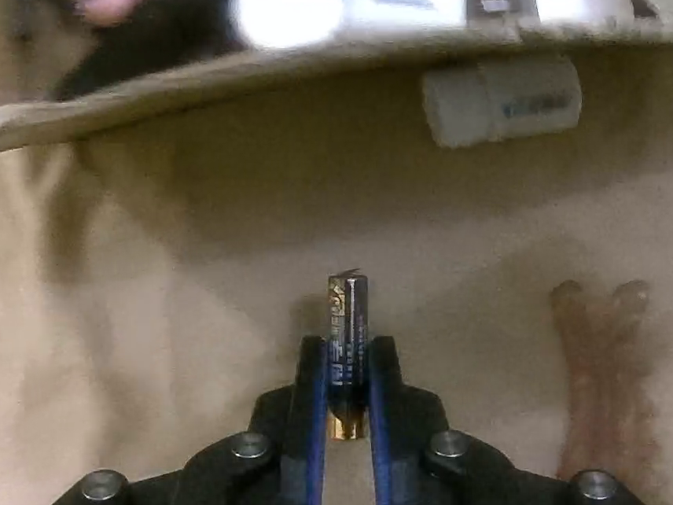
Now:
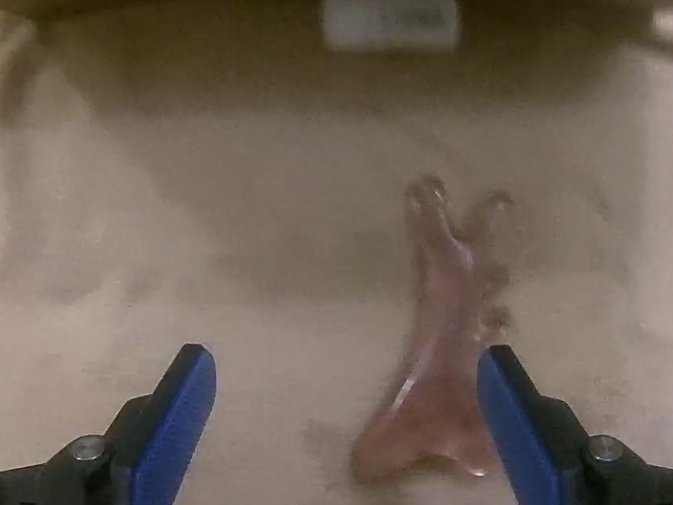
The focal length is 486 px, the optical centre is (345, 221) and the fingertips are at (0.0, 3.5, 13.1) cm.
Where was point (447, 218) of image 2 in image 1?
[589, 322]
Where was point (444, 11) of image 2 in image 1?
[568, 93]
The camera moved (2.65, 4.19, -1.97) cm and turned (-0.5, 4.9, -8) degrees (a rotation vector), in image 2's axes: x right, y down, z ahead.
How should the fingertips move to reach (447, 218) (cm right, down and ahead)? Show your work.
In image 1: (589, 322)
Lens distortion: too large to triangulate
Estimated depth ≈ 16.8 cm
Right of the camera = (x - centre x) × depth / focal length = (447 - 345) × 16.8 / 486 = 3.5 cm
Down from the camera = (y - centre y) × depth / focal length = (218 - 221) × 16.8 / 486 = -0.1 cm
Offset = (right, down, depth) - fingertips = (3.5, -0.1, 16.8) - (0.0, 3.5, 13.1) = (3.5, -3.6, 3.7) cm
If I closed now, would that point be between the fingertips? no
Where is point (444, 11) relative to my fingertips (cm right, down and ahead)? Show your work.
In image 1: (568, 93)
Lens distortion: too large to triangulate
Estimated depth ≈ 16.6 cm
Right of the camera ≈ 3.7 cm
Down from the camera ≈ -7.8 cm
Offset = (right, down, depth) - fingertips = (3.7, -7.8, 16.6) - (0.0, 3.5, 13.1) = (3.7, -11.3, 3.5) cm
If I closed now, would that point be between the fingertips? no
